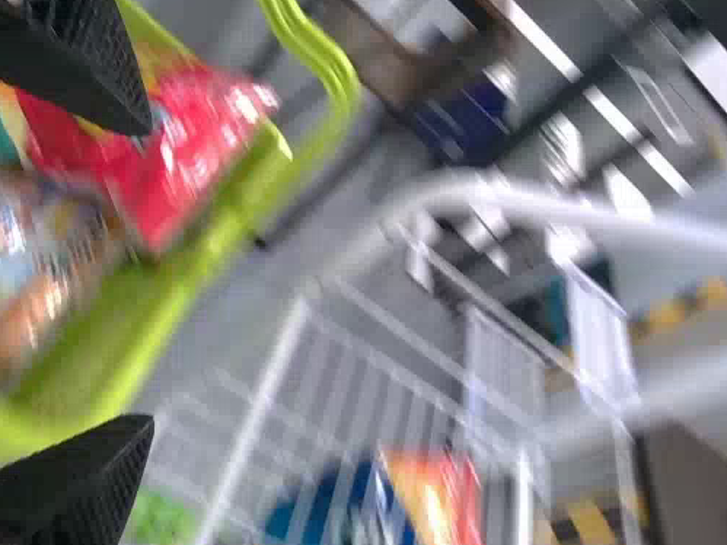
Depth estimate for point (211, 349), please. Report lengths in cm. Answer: 148.8 cm
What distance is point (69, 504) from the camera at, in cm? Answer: 12.1 cm
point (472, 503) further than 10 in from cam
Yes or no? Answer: yes
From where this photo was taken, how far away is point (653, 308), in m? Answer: 1.925 m
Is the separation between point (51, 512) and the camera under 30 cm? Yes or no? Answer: yes
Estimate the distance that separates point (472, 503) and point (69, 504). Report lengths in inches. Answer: 14.9 in
